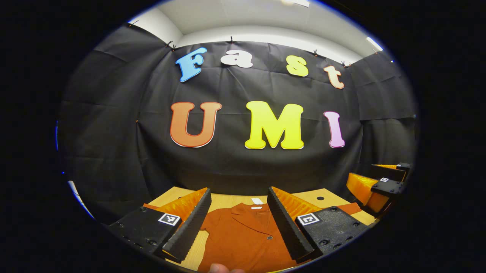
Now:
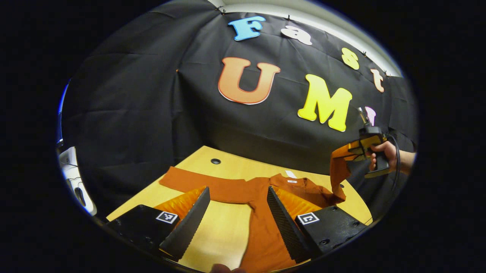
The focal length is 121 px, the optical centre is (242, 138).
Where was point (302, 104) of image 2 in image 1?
[248, 135]
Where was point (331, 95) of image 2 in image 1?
[277, 116]
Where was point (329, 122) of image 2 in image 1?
[282, 144]
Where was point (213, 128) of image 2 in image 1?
[175, 171]
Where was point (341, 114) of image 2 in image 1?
[293, 131]
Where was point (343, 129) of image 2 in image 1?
[301, 146]
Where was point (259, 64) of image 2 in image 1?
[201, 105]
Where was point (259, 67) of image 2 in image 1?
[202, 108]
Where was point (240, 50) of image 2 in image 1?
[185, 92]
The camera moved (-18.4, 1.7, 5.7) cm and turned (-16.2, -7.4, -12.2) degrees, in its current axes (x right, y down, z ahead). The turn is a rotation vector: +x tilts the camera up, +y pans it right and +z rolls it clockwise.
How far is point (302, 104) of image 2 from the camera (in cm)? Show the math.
In image 1: (248, 135)
Lens distortion: too large to triangulate
Estimated depth ≈ 57.1 cm
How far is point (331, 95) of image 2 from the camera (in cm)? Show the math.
In image 1: (277, 116)
Lens distortion: too large to triangulate
Estimated depth ≈ 53.1 cm
